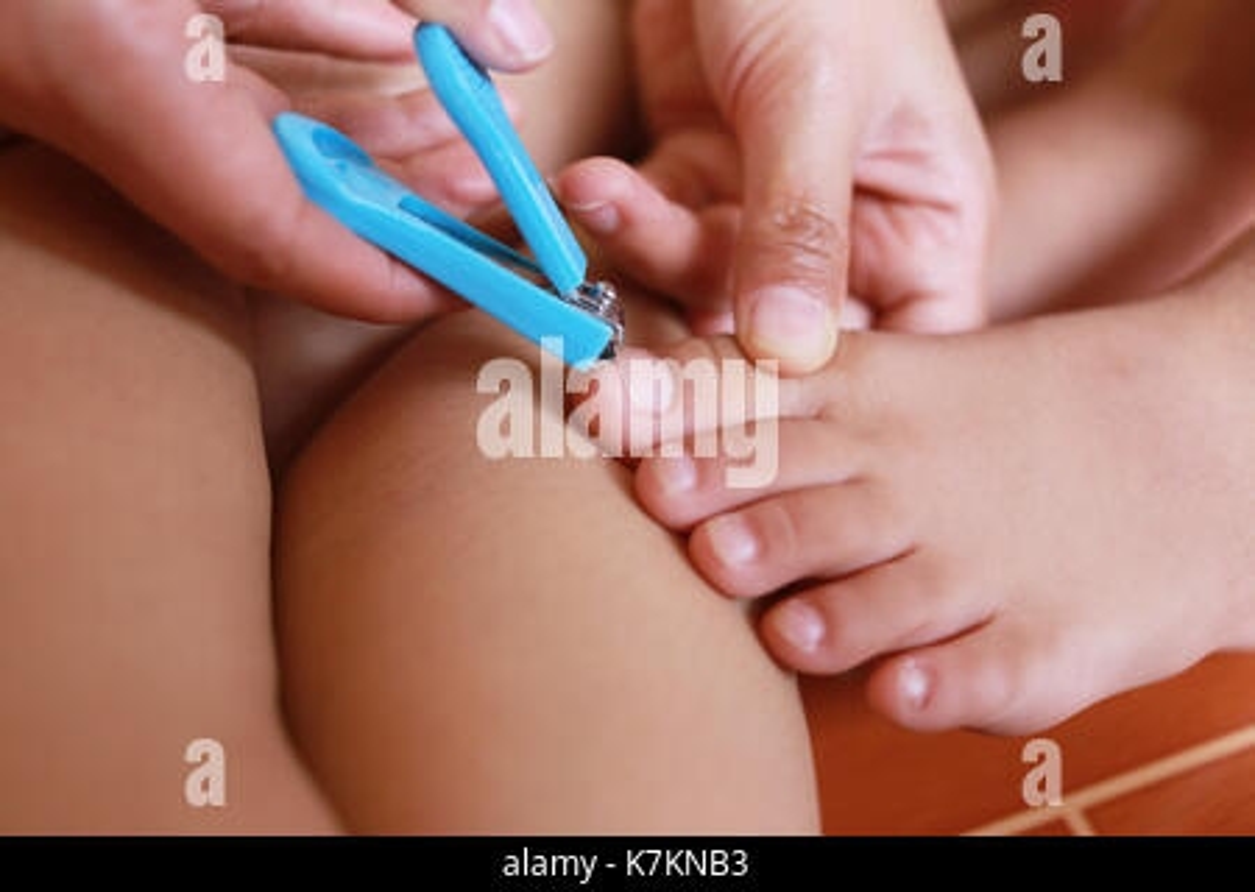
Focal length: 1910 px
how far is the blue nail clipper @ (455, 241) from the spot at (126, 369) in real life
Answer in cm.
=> 5.4
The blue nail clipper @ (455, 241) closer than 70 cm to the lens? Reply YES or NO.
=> YES.
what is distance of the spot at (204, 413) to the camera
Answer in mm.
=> 298
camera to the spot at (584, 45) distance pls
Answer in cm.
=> 39.5
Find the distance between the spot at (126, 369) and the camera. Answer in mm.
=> 294
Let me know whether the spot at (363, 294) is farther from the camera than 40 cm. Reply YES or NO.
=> NO.
